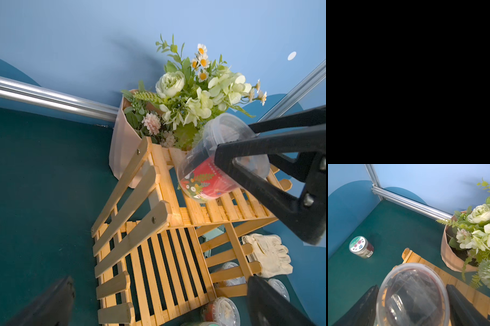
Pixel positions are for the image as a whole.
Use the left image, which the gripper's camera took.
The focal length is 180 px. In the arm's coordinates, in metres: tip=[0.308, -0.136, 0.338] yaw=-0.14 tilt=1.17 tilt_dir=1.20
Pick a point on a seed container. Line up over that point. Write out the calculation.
Seed container: at (201, 181)
Spot straight below the gripper: (72, 312)
Error right in the image ≈ 0.046 m
Error up in the image ≈ 0.079 m
Image right, in the arm's axes = (cos(yaw), sin(yaw)) = (cos(-0.14), sin(-0.14)) = (0.990, -0.140)
Image up, in the arm's axes = (-sin(yaw), cos(yaw)) = (0.140, 0.990)
Move = error right * image right + error up * image up = 0.046 * (0.990, -0.140) + 0.079 * (0.140, 0.990) = (0.057, 0.072) m
Goal = tip + move = (0.308, -0.136) + (0.057, 0.072) = (0.365, -0.064) m
Length of the move = sqrt(0.057^2 + 0.072^2) = 0.092 m
Already lined up (within 0.02 m)? 0.092 >= 0.02, so no
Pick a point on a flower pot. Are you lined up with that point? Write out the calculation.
Flower pot: at (125, 146)
Spot straight below the gripper: (72, 312)
Error right in the image ≈ 0.013 m
Error up in the image ≈ 0.251 m
Image right, in the arm's axes = (cos(yaw), sin(yaw)) = (cos(-0.14), sin(-0.14)) = (0.990, -0.140)
Image up, in the arm's axes = (-sin(yaw), cos(yaw)) = (0.140, 0.990)
Move = error right * image right + error up * image up = 0.013 * (0.990, -0.140) + 0.251 * (0.140, 0.990) = (0.048, 0.247) m
Goal = tip + move = (0.308, -0.136) + (0.048, 0.247) = (0.356, 0.111) m
Length of the move = sqrt(0.048^2 + 0.247^2) = 0.252 m
Lined up (within 0.02 m)? 0.252 >= 0.02, so no
